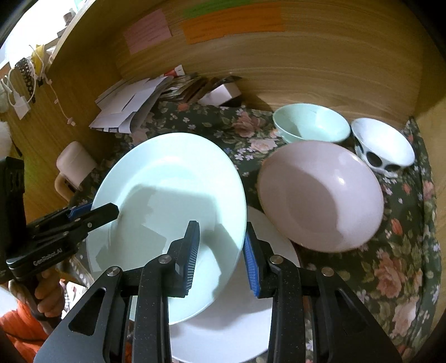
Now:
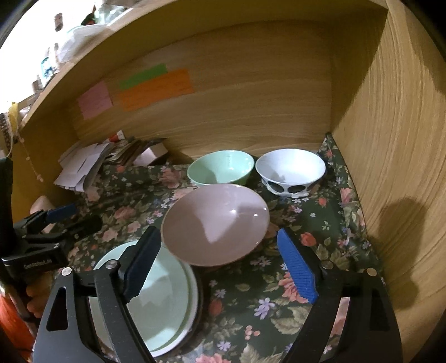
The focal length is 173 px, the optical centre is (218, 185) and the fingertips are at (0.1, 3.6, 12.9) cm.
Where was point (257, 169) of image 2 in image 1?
[356, 135]
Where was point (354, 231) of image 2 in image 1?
[431, 229]
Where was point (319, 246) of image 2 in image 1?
[405, 237]
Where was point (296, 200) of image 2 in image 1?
[386, 180]
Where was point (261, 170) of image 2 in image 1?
[360, 137]
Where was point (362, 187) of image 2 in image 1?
[440, 187]
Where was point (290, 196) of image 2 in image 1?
[383, 173]
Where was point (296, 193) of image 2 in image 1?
[389, 173]
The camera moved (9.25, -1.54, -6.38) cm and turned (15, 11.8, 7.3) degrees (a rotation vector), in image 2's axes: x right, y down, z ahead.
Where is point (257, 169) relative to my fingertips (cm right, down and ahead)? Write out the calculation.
Match in image 1: (356, 135)
Lens distortion: too large to triangulate
Estimated depth ≈ 33.4 cm
Right of the camera ≈ 7.7 cm
Down from the camera ≈ -3.1 cm
From the fingertips = (right, down, depth) − fingertips = (7.7, -3.1, 33.4) − (0.1, 3.6, 12.9) = (7.6, -6.7, 20.5) cm
Between the fingers? no
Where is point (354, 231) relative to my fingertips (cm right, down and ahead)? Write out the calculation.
Match in image 1: (431, 229)
Lens distortion: too large to triangulate
Estimated depth ≈ 19.8 cm
Right of the camera ≈ 20.9 cm
Down from the camera ≈ 7.1 cm
From the fingertips = (right, down, depth) − fingertips = (20.9, 7.1, 19.8) − (0.1, 3.6, 12.9) = (20.8, 3.5, 6.9) cm
Between the fingers? no
